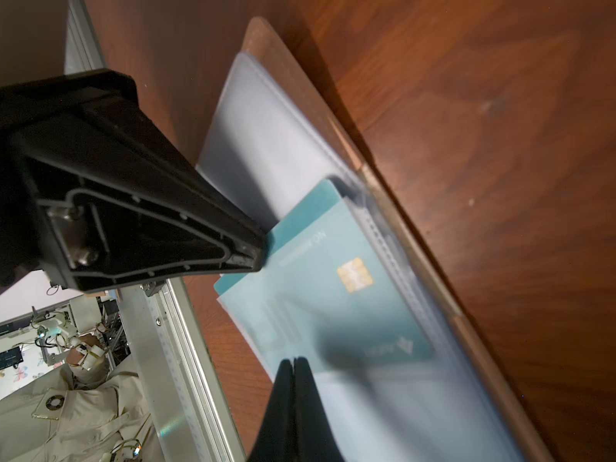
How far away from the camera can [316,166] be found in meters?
0.085

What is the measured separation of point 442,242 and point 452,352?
0.029m

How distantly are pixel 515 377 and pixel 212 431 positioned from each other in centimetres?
29.5

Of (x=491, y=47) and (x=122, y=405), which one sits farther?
(x=122, y=405)

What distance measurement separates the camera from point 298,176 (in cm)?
9.2

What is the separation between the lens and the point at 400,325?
0.080 m

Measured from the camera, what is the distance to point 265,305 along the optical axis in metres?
0.129

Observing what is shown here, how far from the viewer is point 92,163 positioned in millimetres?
82

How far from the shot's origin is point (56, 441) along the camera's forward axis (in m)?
0.764

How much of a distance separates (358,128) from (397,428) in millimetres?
95

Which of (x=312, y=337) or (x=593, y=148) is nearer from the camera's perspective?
(x=593, y=148)

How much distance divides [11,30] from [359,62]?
0.420 feet

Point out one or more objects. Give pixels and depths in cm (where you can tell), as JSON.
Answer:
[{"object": "clear bluish sleeve", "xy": [270, 131]}, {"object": "teal card", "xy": [338, 279], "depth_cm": 9.1}]

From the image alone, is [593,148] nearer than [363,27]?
Yes

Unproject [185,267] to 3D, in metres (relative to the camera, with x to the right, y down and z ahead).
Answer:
(-0.054, 0.015, 0.111)

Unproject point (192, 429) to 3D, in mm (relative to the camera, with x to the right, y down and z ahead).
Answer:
(-142, 227, 315)

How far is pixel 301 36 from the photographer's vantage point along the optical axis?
0.079 m

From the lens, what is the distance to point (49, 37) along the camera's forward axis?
0.339 ft
